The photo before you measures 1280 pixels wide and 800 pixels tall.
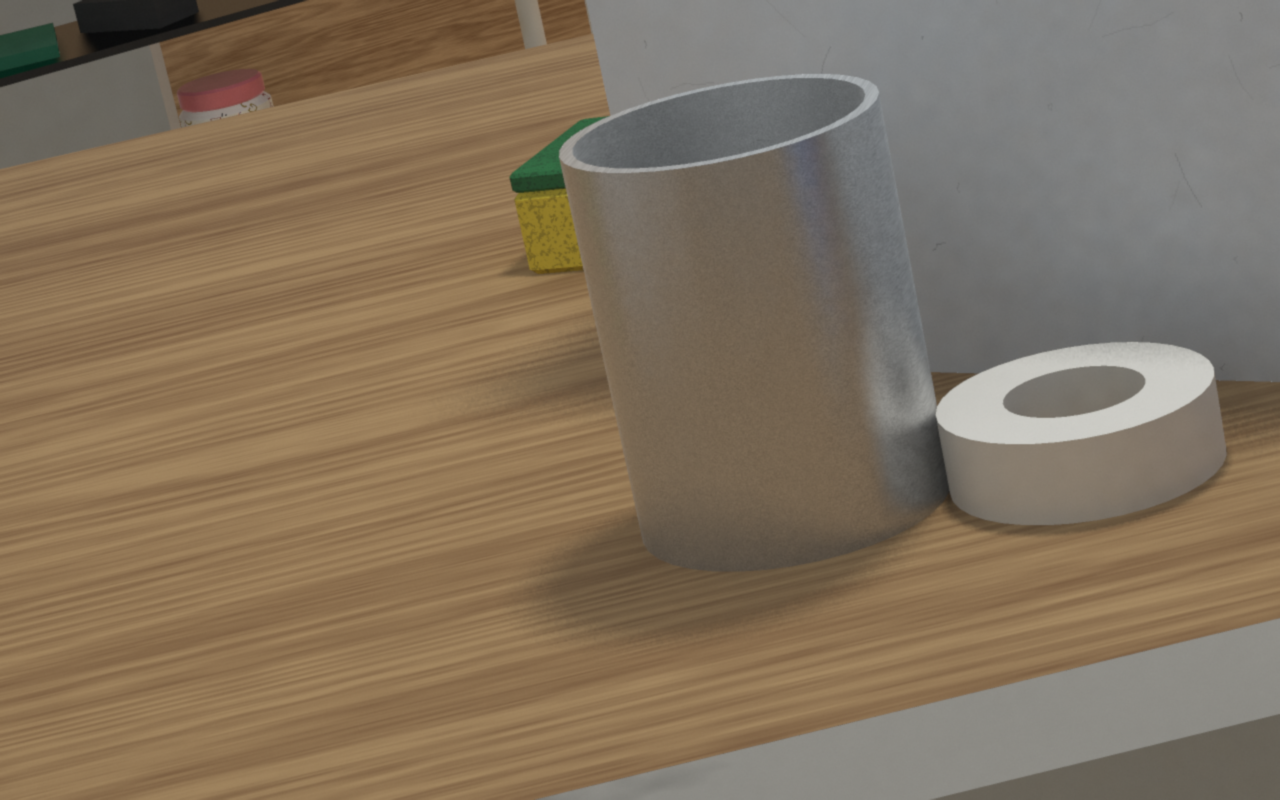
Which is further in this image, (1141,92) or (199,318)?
(199,318)

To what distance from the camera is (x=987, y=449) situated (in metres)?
0.705

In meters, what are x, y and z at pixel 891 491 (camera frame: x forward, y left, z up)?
(0.713, -0.055, -0.020)

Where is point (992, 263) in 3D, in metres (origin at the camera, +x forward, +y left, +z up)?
(0.793, -0.086, 0.033)

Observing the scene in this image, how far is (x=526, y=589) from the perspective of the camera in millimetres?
730

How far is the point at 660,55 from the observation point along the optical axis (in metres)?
0.829

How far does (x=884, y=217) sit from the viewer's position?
706mm

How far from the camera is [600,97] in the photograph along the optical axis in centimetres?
118.5

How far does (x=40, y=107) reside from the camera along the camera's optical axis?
3.016m

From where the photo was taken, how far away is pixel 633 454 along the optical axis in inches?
28.56

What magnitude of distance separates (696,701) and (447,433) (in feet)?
0.696

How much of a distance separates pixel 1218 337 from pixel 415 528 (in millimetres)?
197

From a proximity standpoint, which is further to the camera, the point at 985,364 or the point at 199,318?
the point at 199,318

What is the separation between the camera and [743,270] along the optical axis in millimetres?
690

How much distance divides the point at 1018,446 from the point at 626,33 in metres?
0.189

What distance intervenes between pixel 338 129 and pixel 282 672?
0.537 metres

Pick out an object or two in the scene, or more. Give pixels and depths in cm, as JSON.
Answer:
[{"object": "mug", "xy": [758, 321], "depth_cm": 69.3}]

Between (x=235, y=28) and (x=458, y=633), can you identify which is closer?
(x=458, y=633)
